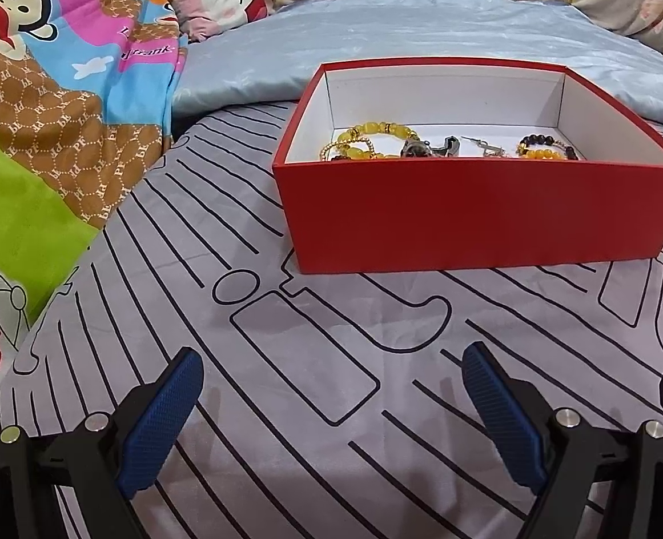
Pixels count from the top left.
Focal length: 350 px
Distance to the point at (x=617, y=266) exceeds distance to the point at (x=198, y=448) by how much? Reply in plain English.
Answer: My estimate is 28 millimetres.
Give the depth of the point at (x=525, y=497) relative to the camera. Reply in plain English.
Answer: The point at (x=525, y=497) sits about 96 millimetres away.
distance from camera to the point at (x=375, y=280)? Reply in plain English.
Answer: It's roughly 176 millimetres from the lens.
